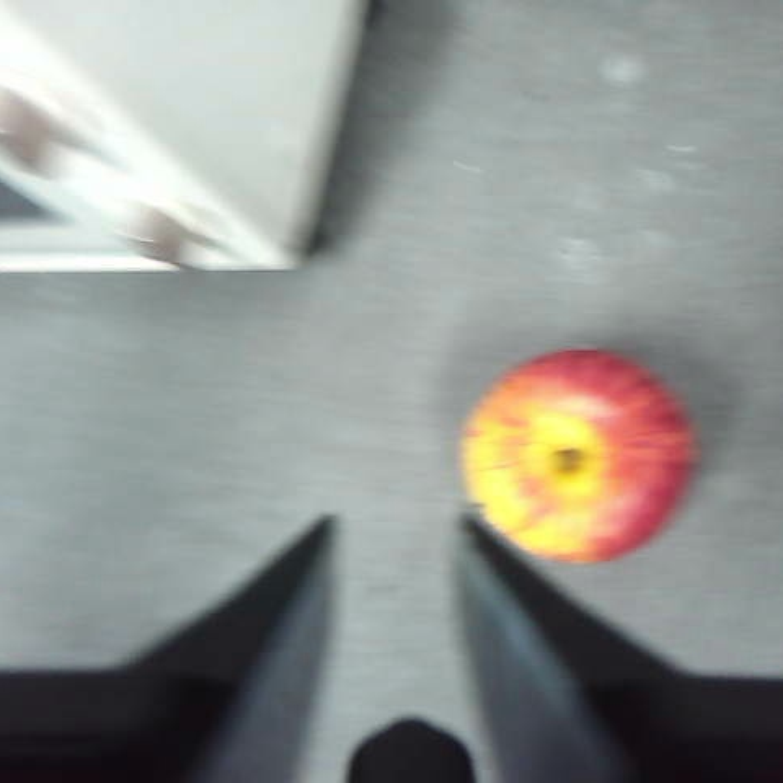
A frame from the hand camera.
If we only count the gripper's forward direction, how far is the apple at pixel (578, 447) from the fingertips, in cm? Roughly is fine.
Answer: 11 cm
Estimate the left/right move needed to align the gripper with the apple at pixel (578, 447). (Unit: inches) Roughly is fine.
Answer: 2 in to the right
